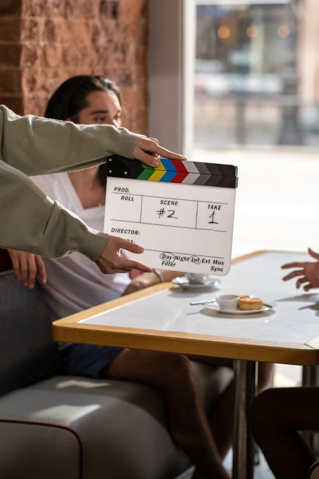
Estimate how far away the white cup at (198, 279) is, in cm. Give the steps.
Opposite edges: (185, 276), (209, 278)
Real size ≈ 7.8 cm
Apparent size = √((209 - 185)² + (278 - 276)²) = 24 px
Focal length ≈ 1230 px
Depth = focal length × real size / apparent size = 1230 × 7.8 / 24 = 399.8 cm
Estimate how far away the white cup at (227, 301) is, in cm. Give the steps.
Opposite edges: (216, 302), (238, 302)
Real size ≈ 6.1 cm
Apparent size = 238 - 216 = 22 px
Depth = focal length × real size / apparent size = 1230 × 6.1 / 22 = 341.0 cm
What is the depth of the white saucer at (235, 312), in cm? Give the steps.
Opposite edges: (201, 309), (272, 310)
Real size ≈ 19.6 cm
Apparent size = √((272 - 201)² + (310 - 309)²) = 71 px
Depth = focal length × real size / apparent size = 1230 × 19.6 / 71 = 339.5 cm
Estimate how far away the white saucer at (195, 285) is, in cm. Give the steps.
Opposite edges: (172, 282), (218, 285)
Real size ≈ 15.1 cm
Apparent size = √((218 - 172)² + (285 - 282)²) = 46 px
Depth = focal length × real size / apparent size = 1230 × 15.1 / 46 = 403.8 cm
